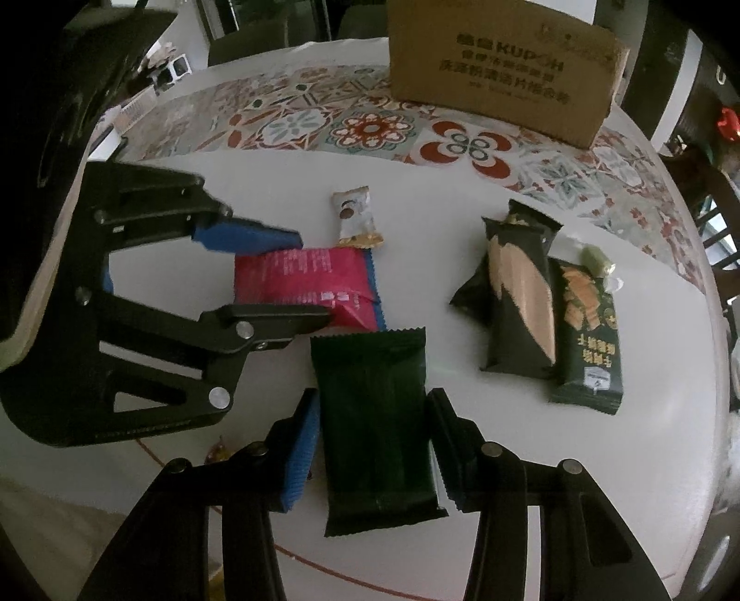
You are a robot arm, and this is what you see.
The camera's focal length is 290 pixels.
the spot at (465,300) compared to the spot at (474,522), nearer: the spot at (474,522)
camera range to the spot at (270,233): 12.9 centimetres
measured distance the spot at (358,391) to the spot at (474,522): 8.4 centimetres
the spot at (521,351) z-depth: 11.9 centimetres
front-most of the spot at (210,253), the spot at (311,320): the spot at (311,320)
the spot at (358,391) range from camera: 11.4 centimetres
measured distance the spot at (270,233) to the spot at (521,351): 13.2 centimetres
